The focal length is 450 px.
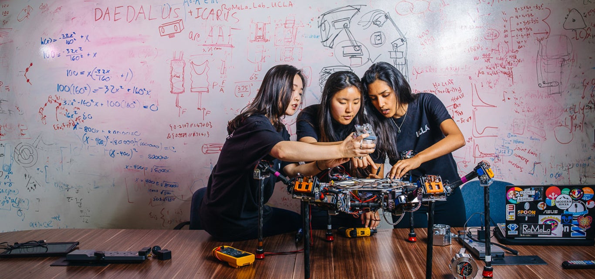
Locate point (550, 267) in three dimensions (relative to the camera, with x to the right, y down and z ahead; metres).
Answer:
(1.04, 0.52, 1.83)

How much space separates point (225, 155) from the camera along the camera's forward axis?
2299 millimetres

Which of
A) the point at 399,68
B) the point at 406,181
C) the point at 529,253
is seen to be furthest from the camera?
the point at 399,68

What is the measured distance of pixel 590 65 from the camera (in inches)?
141

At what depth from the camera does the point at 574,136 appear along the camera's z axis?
142 inches

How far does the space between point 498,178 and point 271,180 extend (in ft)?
7.02

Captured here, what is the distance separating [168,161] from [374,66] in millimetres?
1934

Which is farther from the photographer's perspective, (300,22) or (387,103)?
(300,22)

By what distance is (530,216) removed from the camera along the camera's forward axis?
6.81ft

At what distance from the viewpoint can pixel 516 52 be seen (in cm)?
358

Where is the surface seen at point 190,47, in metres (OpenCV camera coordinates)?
(-0.88, -0.76, 3.70)

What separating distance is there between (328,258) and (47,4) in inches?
134

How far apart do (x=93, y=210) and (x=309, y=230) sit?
2.79 metres

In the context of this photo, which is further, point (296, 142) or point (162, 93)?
point (162, 93)

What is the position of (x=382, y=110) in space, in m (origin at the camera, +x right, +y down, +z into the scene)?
(0.54, -0.18, 2.83)

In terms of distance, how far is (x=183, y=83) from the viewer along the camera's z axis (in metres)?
3.71

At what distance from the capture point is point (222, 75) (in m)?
3.68

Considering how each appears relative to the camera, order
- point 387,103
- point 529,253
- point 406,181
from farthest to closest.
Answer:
point 387,103 → point 406,181 → point 529,253

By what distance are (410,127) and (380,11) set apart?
117 cm

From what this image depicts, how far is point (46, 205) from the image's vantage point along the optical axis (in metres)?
3.90

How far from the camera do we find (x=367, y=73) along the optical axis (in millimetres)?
2828

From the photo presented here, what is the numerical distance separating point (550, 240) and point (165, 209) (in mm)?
2877
